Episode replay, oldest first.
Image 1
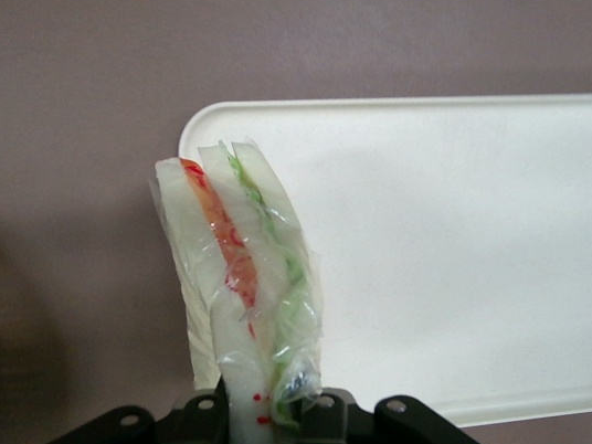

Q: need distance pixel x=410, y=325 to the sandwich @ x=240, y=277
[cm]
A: 22.2 cm
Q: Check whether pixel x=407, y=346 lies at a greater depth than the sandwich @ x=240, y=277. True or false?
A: true
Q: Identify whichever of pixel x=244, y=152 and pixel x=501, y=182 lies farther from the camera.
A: pixel x=501, y=182
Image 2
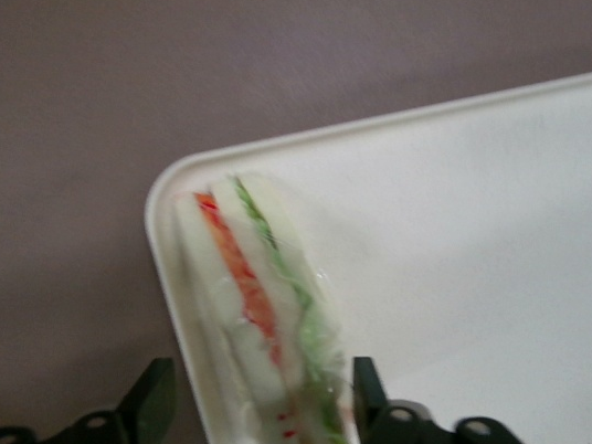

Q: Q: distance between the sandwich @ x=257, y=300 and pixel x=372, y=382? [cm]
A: 6.5 cm
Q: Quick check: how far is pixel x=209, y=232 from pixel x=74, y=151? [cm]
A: 8.6 cm
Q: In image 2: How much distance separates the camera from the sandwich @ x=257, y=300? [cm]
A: 17.8 cm
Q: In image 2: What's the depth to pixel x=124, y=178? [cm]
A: 22.8 cm
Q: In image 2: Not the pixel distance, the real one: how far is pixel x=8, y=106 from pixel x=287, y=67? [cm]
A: 14.0 cm
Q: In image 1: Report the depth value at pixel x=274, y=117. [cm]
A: 29.5 cm
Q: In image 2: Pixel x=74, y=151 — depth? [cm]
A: 22.4 cm
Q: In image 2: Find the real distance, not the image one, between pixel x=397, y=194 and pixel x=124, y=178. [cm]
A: 14.8 cm
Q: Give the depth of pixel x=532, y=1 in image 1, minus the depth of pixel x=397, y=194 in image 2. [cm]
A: 5.2 cm
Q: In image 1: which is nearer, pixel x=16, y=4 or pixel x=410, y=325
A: pixel x=16, y=4
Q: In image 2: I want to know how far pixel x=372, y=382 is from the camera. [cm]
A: 12.9 cm
